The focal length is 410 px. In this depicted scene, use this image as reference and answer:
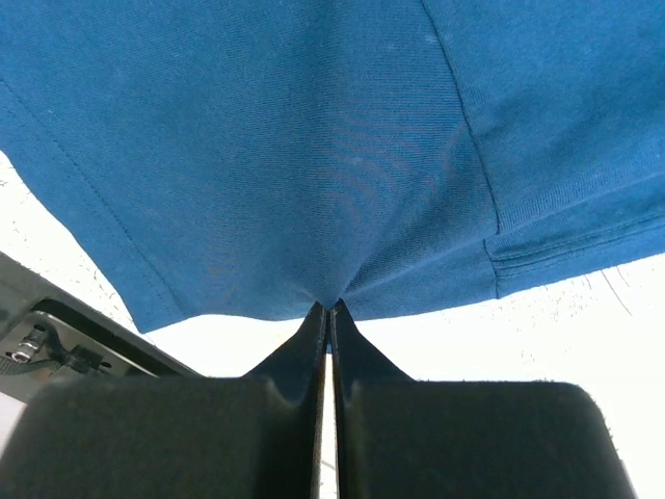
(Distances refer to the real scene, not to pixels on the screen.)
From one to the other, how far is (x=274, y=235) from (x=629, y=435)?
269 mm

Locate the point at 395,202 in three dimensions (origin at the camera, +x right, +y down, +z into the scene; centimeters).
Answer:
(2.3, -1.9, 15.2)

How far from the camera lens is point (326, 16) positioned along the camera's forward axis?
12.0 cm

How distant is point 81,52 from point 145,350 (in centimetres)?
16.4

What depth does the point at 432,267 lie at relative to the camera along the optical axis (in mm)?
172

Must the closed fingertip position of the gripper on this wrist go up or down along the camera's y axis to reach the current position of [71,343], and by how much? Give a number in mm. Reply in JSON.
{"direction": "down", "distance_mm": 32}

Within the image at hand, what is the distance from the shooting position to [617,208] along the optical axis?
0.513 feet

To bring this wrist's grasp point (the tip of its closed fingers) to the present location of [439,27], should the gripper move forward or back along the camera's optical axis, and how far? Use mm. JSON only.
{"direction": "back", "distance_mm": 30}

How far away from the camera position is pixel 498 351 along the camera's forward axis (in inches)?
8.58

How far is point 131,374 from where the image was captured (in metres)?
0.243

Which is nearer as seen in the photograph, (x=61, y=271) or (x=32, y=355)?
(x=61, y=271)

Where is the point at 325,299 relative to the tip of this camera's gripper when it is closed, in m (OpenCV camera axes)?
(-0.002, 0.000, 0.022)

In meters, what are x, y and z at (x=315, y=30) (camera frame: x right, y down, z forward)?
(-0.005, -0.068, 0.123)

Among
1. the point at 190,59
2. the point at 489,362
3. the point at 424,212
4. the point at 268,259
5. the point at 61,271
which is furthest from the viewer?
the point at 489,362

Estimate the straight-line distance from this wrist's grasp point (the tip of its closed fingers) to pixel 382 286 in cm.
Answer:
3.7

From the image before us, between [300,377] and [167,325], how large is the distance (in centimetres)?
15.7

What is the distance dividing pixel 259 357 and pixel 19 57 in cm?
17.0

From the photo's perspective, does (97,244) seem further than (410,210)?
Yes

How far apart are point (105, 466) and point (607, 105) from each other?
16.0cm

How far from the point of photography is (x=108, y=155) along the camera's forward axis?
0.157m

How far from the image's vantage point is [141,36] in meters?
0.129

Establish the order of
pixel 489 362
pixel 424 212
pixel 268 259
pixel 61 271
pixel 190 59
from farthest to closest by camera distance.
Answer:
pixel 489 362 > pixel 61 271 > pixel 268 259 > pixel 424 212 > pixel 190 59

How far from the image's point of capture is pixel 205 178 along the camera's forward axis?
157 millimetres

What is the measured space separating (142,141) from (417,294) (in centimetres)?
12.9

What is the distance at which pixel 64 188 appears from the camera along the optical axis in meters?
0.167

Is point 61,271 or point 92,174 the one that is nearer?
point 92,174

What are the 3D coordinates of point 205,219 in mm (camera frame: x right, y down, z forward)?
(-53, -14, 168)
